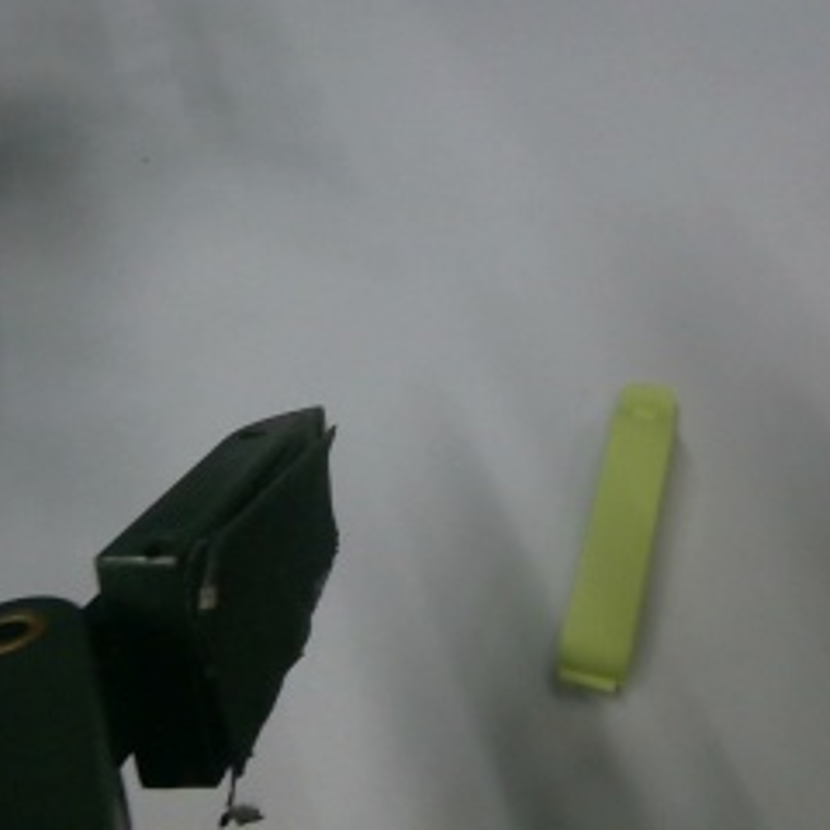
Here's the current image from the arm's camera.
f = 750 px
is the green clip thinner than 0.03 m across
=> yes
